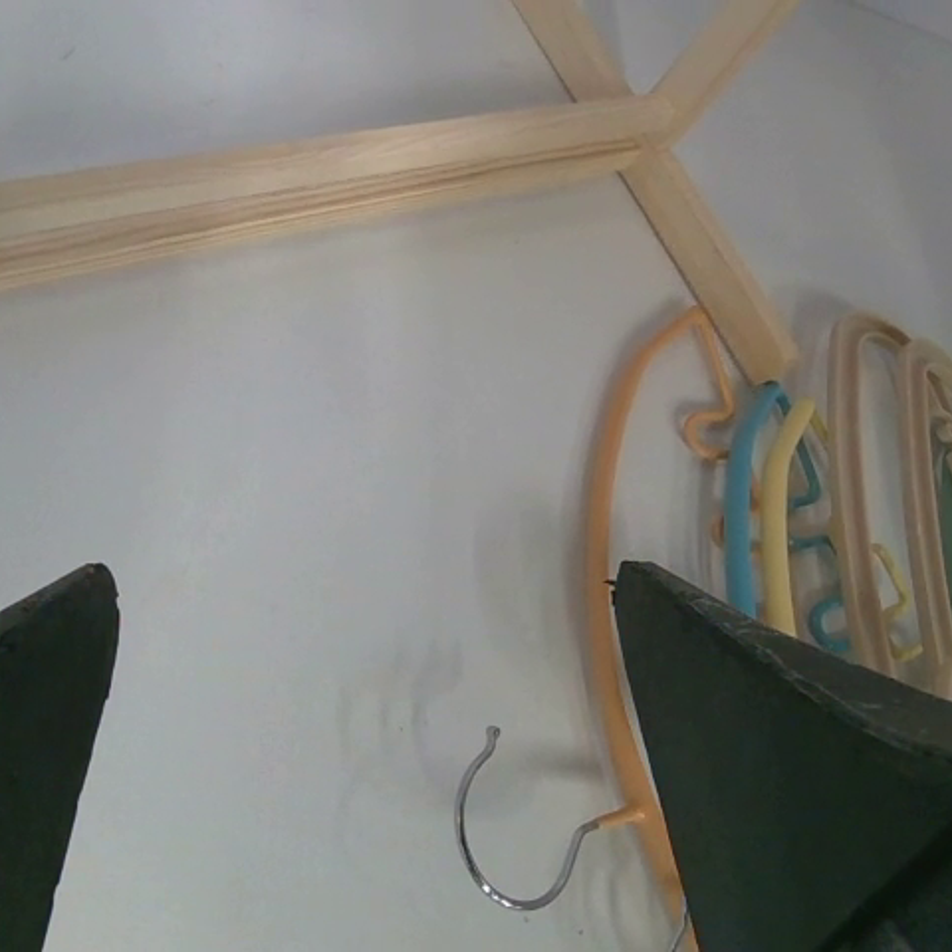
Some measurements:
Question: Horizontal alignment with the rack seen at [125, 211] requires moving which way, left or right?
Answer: left

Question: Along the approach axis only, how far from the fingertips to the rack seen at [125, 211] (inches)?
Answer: 7.1

